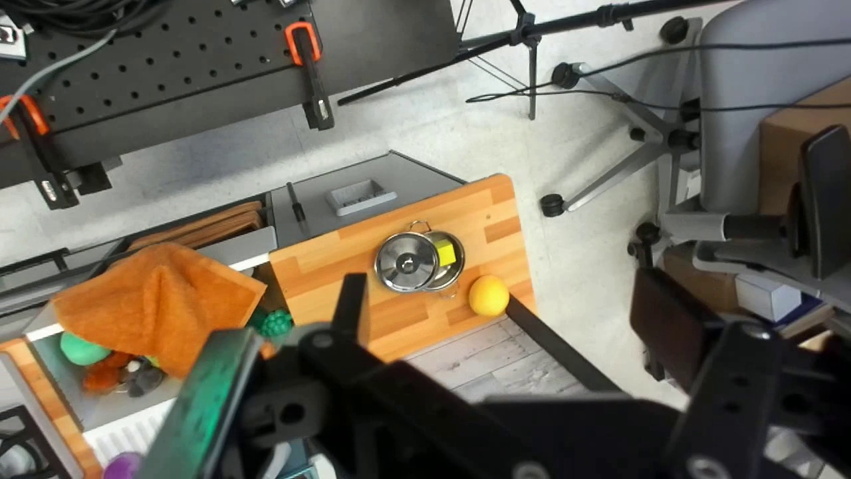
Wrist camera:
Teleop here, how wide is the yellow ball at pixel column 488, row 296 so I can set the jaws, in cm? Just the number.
6.5
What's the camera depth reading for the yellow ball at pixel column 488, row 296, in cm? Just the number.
76.7
